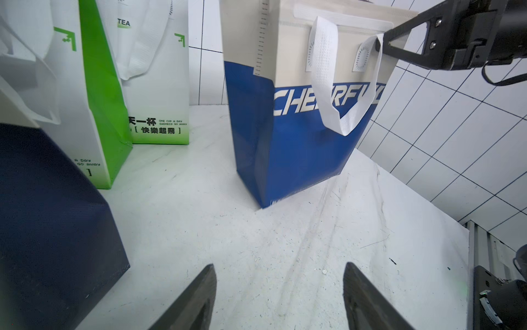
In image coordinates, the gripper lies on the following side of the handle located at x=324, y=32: left.
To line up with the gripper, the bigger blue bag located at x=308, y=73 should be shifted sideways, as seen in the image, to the left.
